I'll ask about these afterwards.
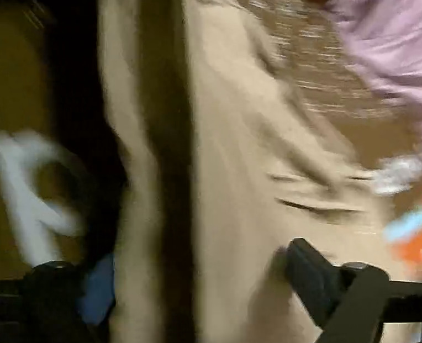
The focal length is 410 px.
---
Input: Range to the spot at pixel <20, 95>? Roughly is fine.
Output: 196 mm
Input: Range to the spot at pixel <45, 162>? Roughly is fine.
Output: 192 mm
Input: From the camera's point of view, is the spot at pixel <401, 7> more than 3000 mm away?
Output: No
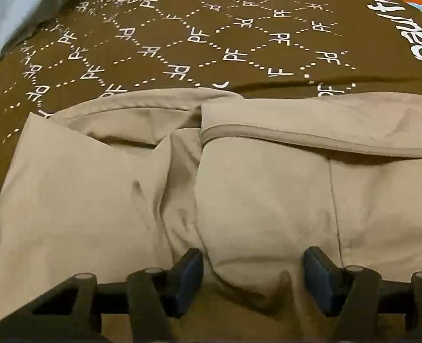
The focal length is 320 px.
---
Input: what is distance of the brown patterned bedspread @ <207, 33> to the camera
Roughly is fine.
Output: 384 mm
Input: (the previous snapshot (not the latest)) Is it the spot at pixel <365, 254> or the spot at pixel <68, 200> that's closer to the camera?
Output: The spot at pixel <68, 200>
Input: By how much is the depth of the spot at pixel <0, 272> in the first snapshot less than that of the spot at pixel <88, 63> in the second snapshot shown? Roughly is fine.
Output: 196 mm
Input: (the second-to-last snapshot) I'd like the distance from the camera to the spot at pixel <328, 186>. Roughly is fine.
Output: 387 mm
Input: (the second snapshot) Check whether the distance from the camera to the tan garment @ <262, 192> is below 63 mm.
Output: No
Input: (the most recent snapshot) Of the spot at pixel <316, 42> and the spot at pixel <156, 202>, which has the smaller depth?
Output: The spot at pixel <156, 202>
